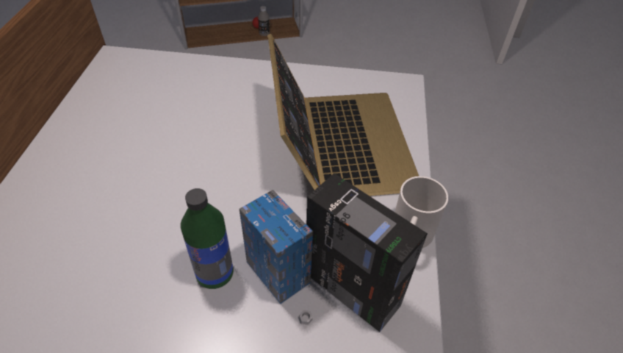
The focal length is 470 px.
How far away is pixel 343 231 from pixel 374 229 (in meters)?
0.04

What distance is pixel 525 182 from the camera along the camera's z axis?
1.91 meters

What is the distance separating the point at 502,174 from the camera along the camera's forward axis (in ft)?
6.36

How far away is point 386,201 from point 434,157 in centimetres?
114.1

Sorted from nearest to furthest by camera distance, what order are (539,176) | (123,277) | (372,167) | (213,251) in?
(213,251), (123,277), (372,167), (539,176)

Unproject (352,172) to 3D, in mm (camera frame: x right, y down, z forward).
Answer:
(83, -8, 955)

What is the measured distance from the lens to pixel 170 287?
78.7cm

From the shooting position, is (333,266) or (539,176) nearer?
(333,266)

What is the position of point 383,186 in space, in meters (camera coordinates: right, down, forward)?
(0.143, 0.020, 0.934)

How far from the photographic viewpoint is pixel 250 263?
80.7 centimetres

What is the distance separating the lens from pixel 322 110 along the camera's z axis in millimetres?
1081

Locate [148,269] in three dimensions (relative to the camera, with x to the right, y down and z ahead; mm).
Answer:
(-283, 161, 809)

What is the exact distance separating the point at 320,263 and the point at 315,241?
0.168ft

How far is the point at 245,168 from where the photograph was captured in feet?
3.19

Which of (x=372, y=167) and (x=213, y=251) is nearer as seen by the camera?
(x=213, y=251)

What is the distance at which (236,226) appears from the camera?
0.87 metres

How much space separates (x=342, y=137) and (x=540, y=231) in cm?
111.1

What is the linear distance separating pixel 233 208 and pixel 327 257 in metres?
0.26

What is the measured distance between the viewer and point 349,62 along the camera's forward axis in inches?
96.11

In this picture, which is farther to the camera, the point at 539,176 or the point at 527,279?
the point at 539,176

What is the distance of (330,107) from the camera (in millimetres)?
1091

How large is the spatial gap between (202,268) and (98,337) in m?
0.19

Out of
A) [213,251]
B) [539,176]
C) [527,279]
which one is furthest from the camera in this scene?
[539,176]
